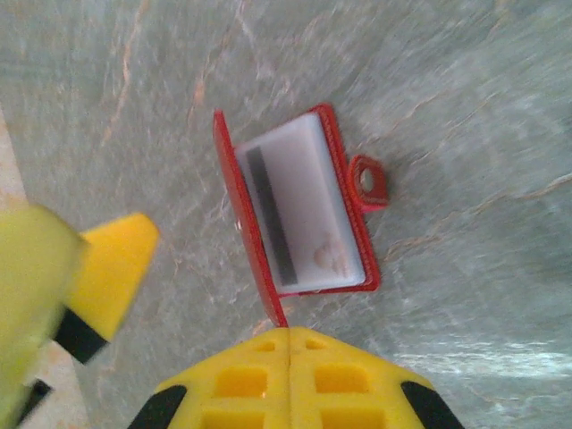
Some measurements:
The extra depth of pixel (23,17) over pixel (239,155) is 0.247 metres.
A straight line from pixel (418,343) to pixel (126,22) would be 0.338 metres long.
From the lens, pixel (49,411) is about 0.596 metres away.
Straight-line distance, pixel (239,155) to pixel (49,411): 0.657 metres.
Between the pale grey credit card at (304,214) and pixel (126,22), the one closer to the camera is the pale grey credit card at (304,214).
